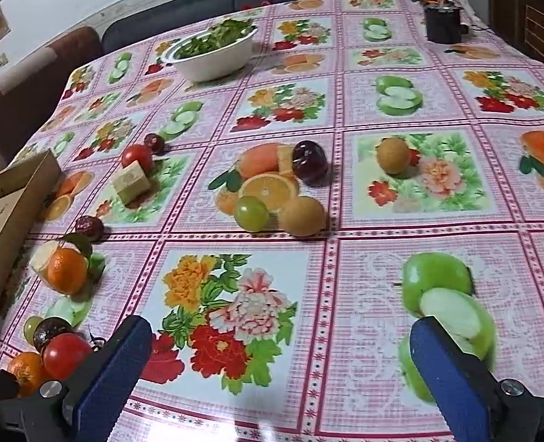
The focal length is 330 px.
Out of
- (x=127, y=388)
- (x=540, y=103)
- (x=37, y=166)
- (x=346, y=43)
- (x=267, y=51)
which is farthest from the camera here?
(x=267, y=51)

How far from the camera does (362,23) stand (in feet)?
1.55

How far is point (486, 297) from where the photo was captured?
142 millimetres

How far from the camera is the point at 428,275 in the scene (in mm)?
162

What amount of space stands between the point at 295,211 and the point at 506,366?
14.4 cm

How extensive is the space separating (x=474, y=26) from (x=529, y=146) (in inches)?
14.04

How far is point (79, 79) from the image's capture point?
0.61 metres

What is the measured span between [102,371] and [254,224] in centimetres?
14.4

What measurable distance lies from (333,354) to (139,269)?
0.477 feet

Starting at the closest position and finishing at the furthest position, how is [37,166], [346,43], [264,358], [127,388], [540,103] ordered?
[127,388], [264,358], [540,103], [37,166], [346,43]

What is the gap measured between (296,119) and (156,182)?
14.6 centimetres

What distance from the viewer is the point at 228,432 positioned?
125mm

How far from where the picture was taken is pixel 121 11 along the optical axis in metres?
1.55

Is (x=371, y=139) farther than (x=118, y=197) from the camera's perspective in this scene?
No

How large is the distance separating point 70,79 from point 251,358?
766mm

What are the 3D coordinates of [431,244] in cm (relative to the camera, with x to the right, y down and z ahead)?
(9.2, 1.4, 17.6)

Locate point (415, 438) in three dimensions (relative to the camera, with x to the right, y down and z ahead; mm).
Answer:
(57, 87, 103)

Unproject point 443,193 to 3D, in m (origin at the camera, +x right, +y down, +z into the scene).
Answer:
(0.115, -0.019, 0.202)

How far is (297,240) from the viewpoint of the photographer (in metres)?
0.20

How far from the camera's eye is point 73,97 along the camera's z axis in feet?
1.93

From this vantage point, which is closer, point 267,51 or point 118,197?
point 118,197

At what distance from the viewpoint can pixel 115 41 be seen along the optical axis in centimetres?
147.4
